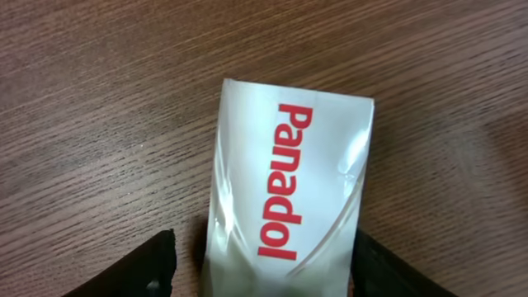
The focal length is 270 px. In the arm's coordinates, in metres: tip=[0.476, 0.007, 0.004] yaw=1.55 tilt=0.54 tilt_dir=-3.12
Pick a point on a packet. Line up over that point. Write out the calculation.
Packet: at (294, 131)
Spot straight below the gripper: (261, 243)
Offset right in the picture ~ 0.010 m
Offset up in the picture ~ 0.037 m
Picture right, in the arm's axes = (cos(yaw), sin(yaw)) = (cos(1.55), sin(1.55)) = (0.021, 1.000)
Picture up, in the arm's axes = (-sin(yaw), cos(yaw)) = (-1.000, 0.021)
Move = offset right * picture right + offset up * picture up = 0.010 * (0.021, 1.000) + 0.037 * (-1.000, 0.021) = (-0.037, 0.011) m
Goal = tip + move = (0.476, 0.007) + (-0.037, 0.011) = (0.439, 0.018) m
Distance to move = sqrt((-0.037)**2 + 0.011**2) = 0.039 m
Lined up before moving (within 0.02 m)? 0.039 >= 0.02, so no
